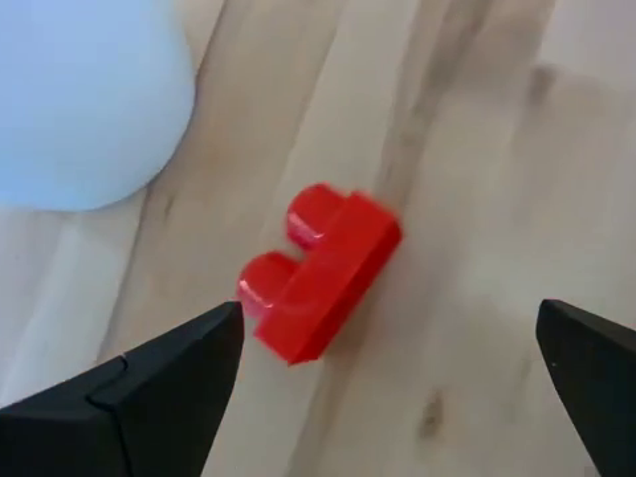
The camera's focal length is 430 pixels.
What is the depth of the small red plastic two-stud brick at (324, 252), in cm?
14.9
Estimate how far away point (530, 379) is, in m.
0.167
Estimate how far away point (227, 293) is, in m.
0.183
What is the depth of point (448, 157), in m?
0.182
